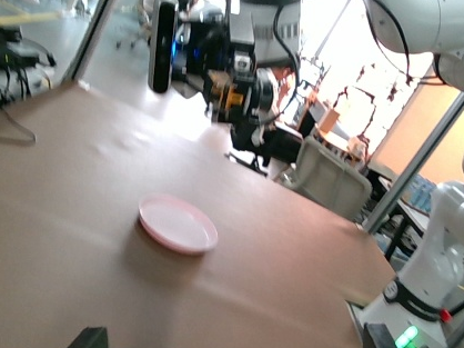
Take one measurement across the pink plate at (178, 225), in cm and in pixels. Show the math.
Physical span ~ 18.8 cm
Edges: (138, 206), (217, 245)
Apparent span = sqrt((217 - 138)**2 + (245 - 206)**2) = 88 px
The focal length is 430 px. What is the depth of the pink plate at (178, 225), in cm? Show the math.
Distance = focal length * physical span / apparent span = 430 * 18.8 / 88 = 91.9 cm
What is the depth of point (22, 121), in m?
1.008
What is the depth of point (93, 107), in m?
1.328
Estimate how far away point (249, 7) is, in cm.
52.1
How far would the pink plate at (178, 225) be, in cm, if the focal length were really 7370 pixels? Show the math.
Distance = focal length * physical span / apparent span = 7370 * 18.8 / 88 = 1574.5 cm
